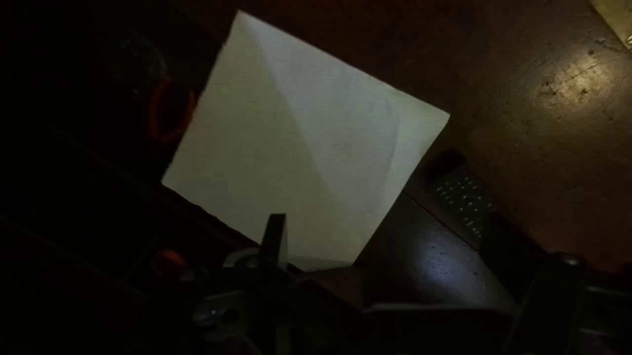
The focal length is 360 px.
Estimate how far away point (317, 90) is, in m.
0.404
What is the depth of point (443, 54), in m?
0.374
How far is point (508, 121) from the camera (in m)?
0.401
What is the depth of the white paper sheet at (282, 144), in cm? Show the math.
Actual size: about 26.8 cm
Edge pixels: (198, 103), (394, 200)
Size in the image = sqrt((394 - 198)^2 + (200 - 103)^2) = 219 px
Distance from the camera = focal length * actual size / size in the image = 360 * 26.8 / 219 = 44.1 cm
